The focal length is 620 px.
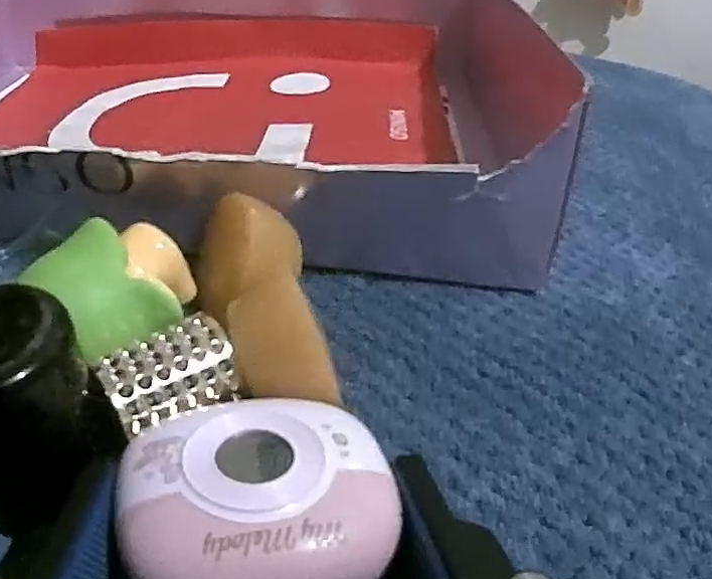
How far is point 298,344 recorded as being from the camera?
0.422 feet

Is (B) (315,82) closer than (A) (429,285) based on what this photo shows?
No

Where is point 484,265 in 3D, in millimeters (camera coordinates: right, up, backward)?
(39, 7, -185)

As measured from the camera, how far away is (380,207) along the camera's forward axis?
17.1 centimetres

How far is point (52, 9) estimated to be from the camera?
1.131 ft

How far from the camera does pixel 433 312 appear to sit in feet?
0.594

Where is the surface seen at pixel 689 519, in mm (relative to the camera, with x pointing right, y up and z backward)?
(83, -53, -126)

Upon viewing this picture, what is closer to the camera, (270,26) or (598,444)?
(598,444)

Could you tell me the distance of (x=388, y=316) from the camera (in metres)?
0.177

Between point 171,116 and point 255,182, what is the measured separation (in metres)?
0.152

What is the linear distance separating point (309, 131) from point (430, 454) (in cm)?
18.3

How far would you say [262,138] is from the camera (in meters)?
0.272

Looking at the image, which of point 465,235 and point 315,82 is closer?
point 465,235

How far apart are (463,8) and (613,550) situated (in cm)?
30.8

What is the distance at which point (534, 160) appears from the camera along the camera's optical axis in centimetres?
16.2

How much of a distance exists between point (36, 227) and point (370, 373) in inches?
4.72

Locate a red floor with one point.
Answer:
(360, 115)

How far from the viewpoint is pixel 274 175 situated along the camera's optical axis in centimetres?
16.6
